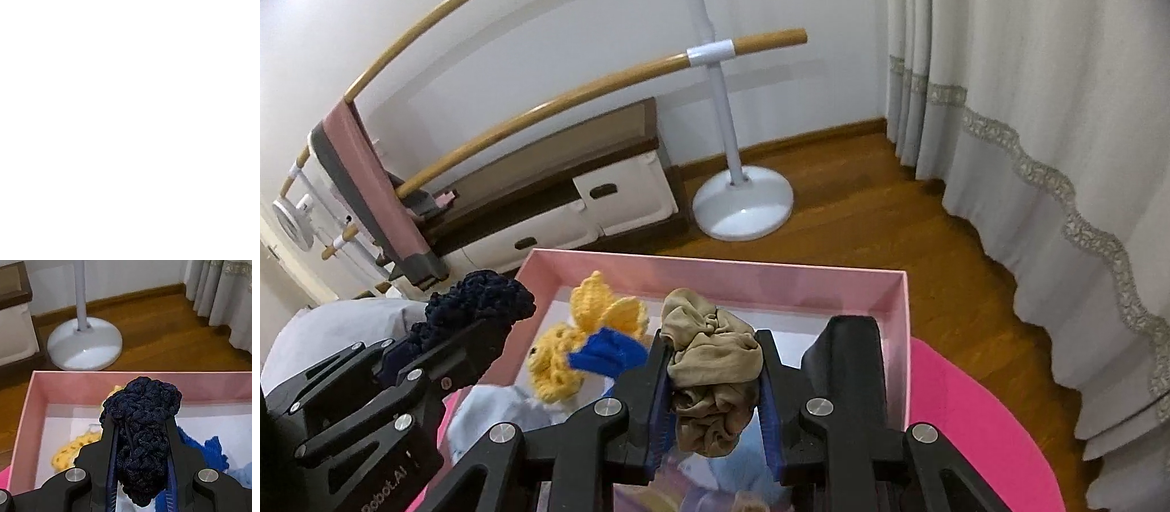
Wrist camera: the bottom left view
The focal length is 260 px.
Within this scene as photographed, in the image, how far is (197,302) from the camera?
1.639 m

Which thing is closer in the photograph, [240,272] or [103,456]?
[103,456]

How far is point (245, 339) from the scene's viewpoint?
1.308 meters

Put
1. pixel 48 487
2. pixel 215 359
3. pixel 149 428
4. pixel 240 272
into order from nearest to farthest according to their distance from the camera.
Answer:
pixel 48 487 < pixel 149 428 < pixel 240 272 < pixel 215 359

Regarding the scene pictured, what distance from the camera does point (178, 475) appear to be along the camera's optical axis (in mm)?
82

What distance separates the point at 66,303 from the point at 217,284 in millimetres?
893

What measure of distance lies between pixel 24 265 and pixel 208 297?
1.071 meters

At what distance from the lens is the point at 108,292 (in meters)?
1.583

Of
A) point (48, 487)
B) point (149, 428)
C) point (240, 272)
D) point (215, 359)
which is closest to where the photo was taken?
point (48, 487)

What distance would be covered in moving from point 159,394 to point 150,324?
155.4 centimetres

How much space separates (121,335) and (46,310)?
468mm

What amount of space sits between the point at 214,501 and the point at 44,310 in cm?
153.6

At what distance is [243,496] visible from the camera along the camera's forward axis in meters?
0.067

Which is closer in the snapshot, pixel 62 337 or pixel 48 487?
pixel 48 487

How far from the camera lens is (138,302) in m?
1.752

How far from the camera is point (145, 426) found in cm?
10.5

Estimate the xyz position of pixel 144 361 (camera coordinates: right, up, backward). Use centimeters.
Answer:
(10.0, 13.1, -142.9)

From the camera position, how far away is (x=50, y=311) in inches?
57.73

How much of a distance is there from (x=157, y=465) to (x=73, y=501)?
34 millimetres

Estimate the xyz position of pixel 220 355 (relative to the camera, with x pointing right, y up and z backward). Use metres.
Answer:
(0.552, 0.164, -1.475)

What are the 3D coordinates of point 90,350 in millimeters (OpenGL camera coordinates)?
(-189, 184, -1393)

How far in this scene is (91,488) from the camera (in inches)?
3.10

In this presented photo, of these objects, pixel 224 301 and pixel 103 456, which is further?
pixel 224 301
